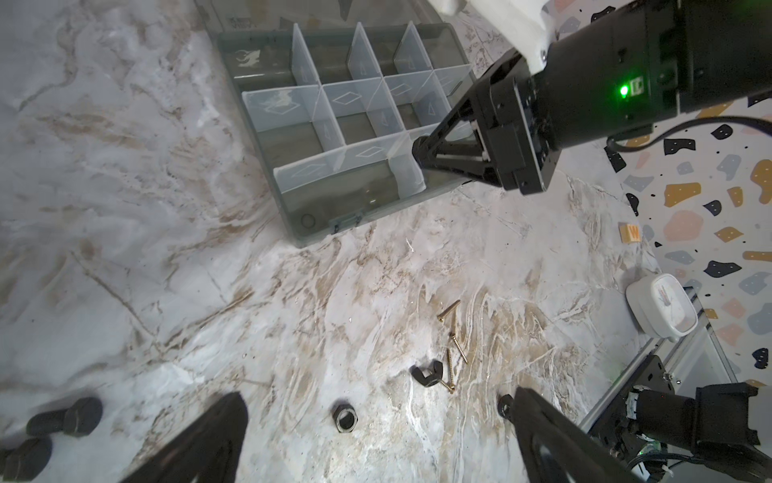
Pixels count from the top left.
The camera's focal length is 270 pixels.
To back away from the black bolt near [76, 421], should the gripper move toward the right or left side of the image? Format: JSON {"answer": "right"}
If the photo were rotated 360 degrees, which side would the black bolt near [76, 421] end up on, right or left? Format: JSON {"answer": "left"}
